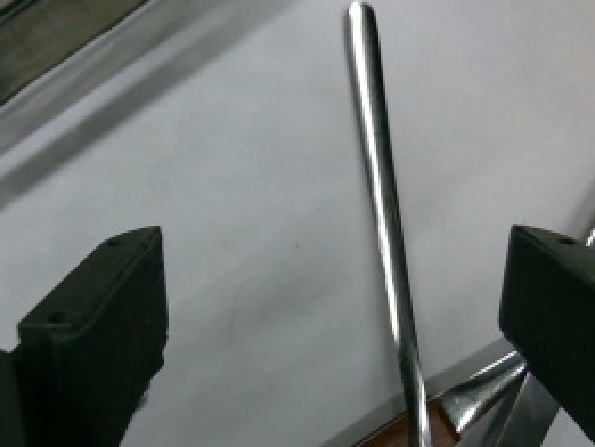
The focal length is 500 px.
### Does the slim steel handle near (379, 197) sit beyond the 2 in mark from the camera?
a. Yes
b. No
a. Yes

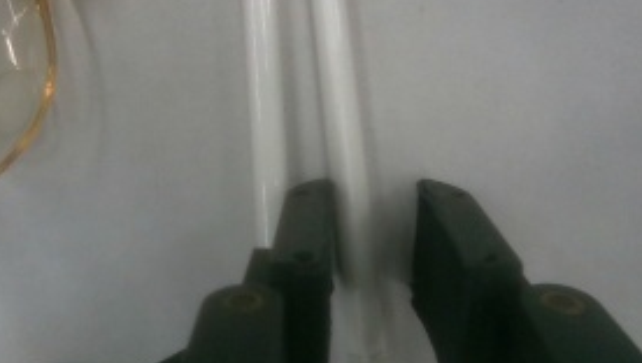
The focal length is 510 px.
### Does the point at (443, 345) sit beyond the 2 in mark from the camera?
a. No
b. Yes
b. Yes

